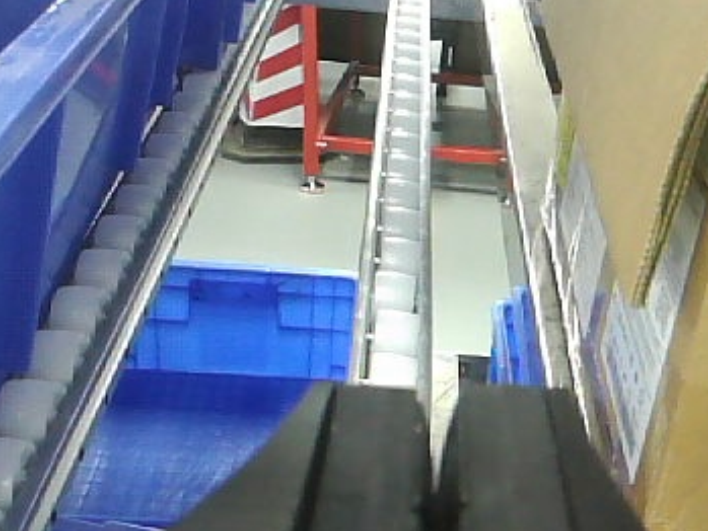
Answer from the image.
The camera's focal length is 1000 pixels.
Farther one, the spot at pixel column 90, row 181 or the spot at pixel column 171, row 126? spot at pixel column 171, row 126
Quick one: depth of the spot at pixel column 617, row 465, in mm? 346
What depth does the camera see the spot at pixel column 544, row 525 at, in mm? 88
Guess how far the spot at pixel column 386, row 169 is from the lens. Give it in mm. 635
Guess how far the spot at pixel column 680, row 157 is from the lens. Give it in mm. 266
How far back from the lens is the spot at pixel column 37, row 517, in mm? 399
